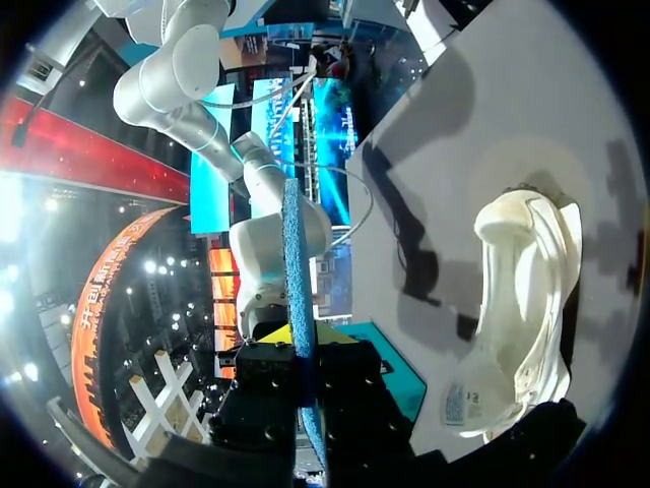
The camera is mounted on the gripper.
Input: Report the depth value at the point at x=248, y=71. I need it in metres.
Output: 3.85 m.
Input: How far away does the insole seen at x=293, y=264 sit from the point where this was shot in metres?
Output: 0.09 m.
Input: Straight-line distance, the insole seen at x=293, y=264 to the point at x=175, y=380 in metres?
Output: 6.45 m.
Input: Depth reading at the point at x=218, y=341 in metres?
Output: 5.81 m.
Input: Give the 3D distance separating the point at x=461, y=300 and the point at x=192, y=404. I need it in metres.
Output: 7.25 m.
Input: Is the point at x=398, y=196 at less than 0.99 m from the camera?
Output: Yes.
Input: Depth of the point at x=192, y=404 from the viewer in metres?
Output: 4.20 m.
